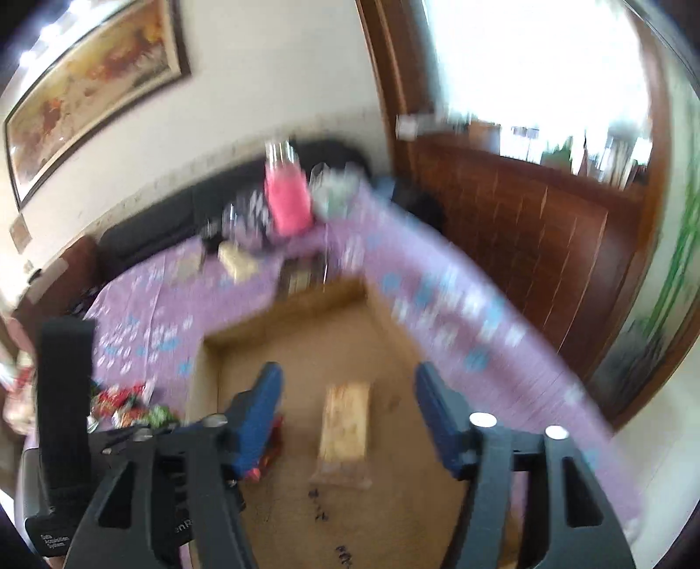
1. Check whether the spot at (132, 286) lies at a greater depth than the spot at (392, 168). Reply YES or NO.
NO
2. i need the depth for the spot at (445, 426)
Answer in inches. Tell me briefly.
Around 3.0 in.
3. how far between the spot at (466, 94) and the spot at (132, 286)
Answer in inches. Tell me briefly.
Best guess: 65.3 in.
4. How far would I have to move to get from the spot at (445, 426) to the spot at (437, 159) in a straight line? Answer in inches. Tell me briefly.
Estimated: 47.3 in.
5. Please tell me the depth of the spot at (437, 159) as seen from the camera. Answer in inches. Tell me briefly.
It's 40.4 in away.
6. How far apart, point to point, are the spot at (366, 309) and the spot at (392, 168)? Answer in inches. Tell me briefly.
Straight line: 60.5 in.
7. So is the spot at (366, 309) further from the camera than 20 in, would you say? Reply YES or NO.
NO
